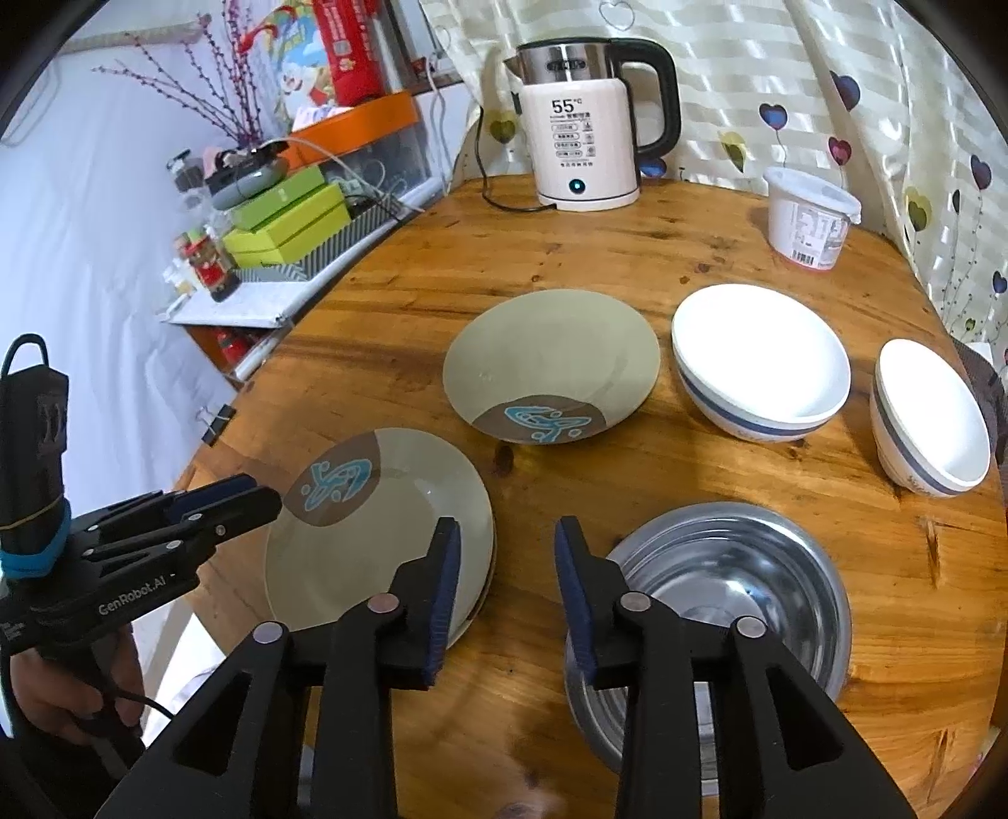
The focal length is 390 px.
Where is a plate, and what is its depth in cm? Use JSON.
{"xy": [551, 365], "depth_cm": 26.9}
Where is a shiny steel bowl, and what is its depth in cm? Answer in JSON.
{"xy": [719, 564], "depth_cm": 15.8}
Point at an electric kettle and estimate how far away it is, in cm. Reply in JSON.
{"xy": [575, 103], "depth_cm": 32.2}
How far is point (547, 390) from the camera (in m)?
0.255
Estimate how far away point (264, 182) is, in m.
0.442
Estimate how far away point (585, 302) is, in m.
0.289
